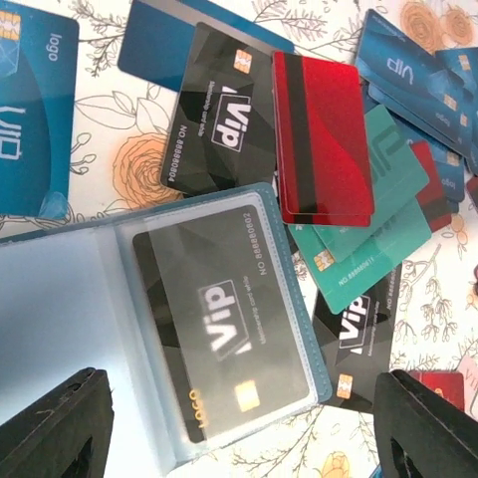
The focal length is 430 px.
### To carry something from the red VIP card @ column 321, row 133 over to the black VIP card @ column 224, row 331, which direction in the camera image does the arm travel, right or left?
left

### Cropping steadily from the right border, which object starts losing pixels first: the red VIP card @ column 321, row 133 or the black VIP card @ column 224, row 331?
the red VIP card

